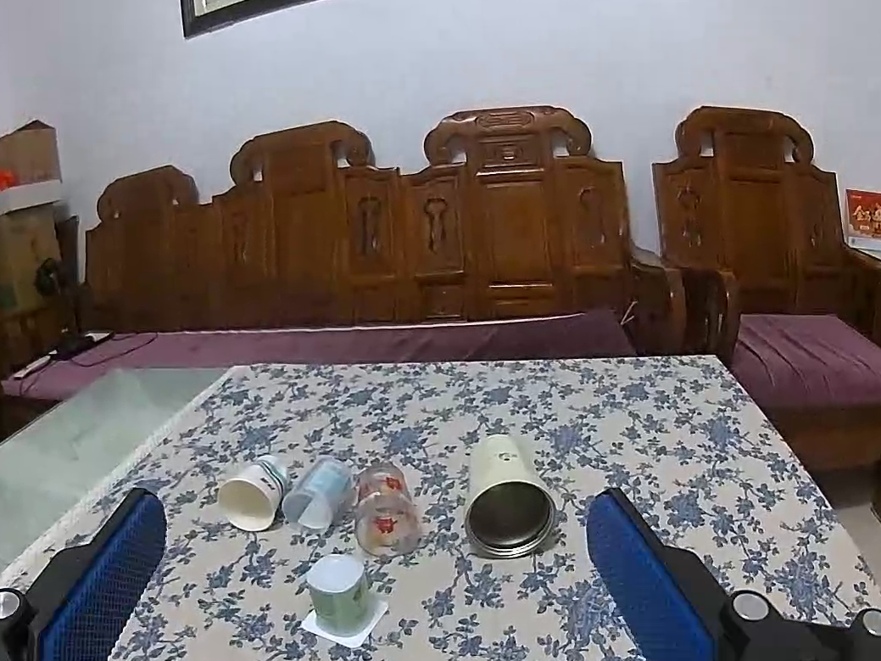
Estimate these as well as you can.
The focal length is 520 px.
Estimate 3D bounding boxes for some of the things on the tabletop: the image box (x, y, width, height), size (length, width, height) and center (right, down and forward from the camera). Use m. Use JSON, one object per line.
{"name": "white paper cup", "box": [305, 553, 68, 83], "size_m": [0.049, 0.043, 0.061], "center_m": [-0.083, 0.235, 0.406]}

